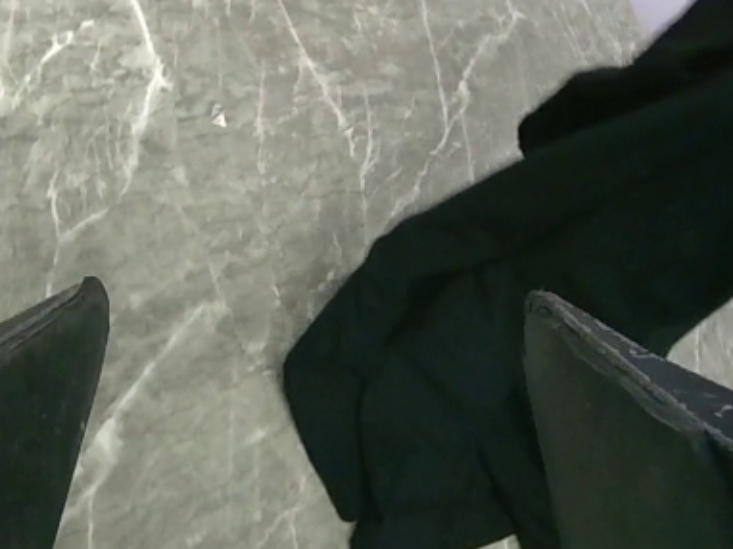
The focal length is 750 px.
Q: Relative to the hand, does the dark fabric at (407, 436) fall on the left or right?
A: right
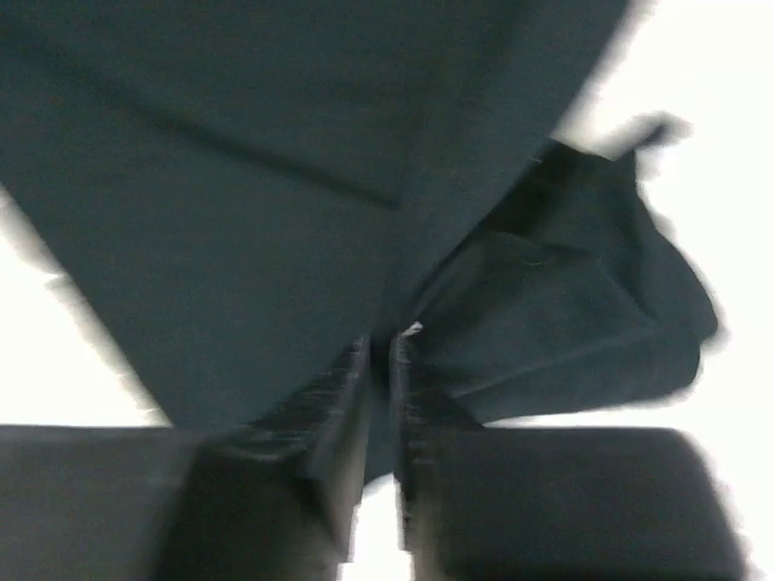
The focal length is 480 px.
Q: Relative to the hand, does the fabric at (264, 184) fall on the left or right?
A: left
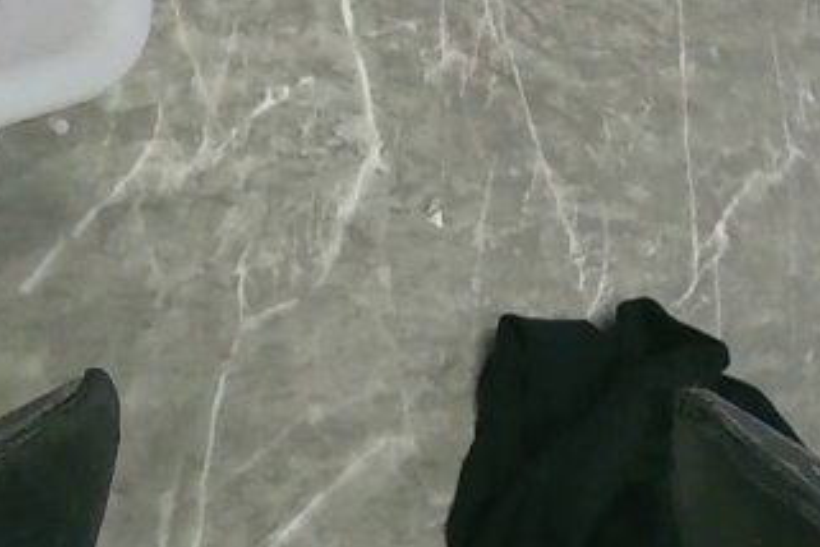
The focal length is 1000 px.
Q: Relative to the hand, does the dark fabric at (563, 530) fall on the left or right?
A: right
